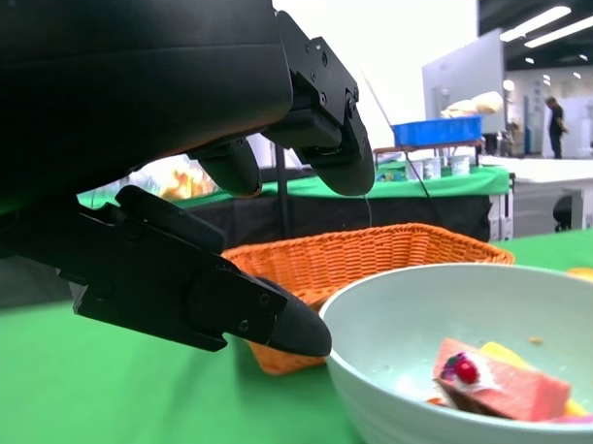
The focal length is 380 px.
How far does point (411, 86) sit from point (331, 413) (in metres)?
2.250

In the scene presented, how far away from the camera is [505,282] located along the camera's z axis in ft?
1.012

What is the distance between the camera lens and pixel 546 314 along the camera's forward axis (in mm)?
285

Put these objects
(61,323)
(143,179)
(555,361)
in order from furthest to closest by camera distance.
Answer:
(143,179), (61,323), (555,361)

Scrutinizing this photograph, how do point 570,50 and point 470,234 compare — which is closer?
point 470,234

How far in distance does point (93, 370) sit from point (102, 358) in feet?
0.084

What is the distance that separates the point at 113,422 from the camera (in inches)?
12.05

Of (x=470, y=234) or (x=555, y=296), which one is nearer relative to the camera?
(x=555, y=296)

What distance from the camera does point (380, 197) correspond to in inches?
43.23

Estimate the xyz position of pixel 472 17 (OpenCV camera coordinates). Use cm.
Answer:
(111.5, -129.7, 235.3)

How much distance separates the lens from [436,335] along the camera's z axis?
1.053ft

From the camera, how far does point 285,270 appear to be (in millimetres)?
504

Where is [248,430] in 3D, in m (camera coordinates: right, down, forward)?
(-0.036, 0.158, 0.287)

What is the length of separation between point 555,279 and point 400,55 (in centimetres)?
218.6

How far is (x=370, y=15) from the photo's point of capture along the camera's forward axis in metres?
2.089

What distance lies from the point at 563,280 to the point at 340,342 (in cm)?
17.5

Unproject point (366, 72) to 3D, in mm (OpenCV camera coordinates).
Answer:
(397, -851, 2134)

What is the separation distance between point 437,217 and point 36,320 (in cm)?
101.3

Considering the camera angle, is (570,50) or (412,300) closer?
(412,300)

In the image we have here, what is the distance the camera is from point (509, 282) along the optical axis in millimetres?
307

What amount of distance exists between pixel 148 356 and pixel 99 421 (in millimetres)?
99

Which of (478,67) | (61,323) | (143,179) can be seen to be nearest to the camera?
(61,323)

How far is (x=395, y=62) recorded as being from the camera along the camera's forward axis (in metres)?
2.174
